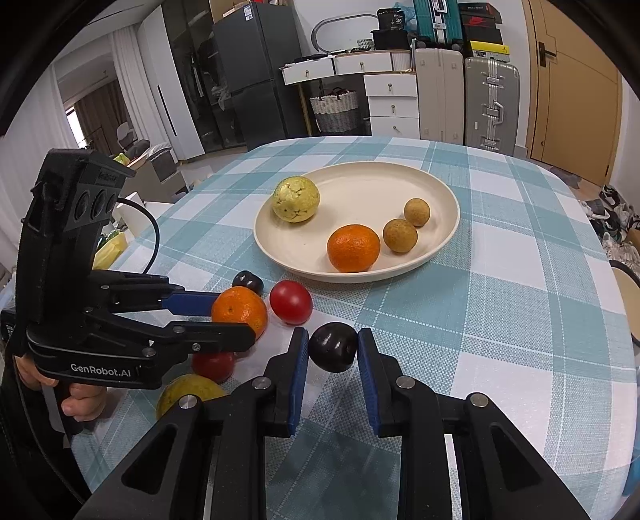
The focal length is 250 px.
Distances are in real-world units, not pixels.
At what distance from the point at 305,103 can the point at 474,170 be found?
214.7 cm

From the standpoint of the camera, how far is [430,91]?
1188 millimetres

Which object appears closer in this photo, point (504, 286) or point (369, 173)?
point (504, 286)

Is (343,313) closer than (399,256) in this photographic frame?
Yes

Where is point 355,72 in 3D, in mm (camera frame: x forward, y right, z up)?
(1297, 169, 1462)

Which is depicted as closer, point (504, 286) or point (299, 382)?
point (299, 382)

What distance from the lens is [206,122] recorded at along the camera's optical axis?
8.140 feet

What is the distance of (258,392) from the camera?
0.07 metres

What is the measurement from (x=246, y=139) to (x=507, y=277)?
9.308 ft

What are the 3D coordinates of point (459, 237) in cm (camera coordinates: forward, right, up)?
(21.8, 12.6, 3.9)

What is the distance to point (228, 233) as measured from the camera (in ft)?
0.94

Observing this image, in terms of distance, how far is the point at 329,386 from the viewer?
144 mm

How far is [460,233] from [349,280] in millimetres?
135

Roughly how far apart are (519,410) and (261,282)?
0.22 meters

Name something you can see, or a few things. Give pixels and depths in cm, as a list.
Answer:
- plate [428,243]: 21.1 cm

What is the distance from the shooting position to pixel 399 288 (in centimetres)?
18.8

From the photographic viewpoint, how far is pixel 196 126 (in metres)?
2.57

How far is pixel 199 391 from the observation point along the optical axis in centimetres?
10.4
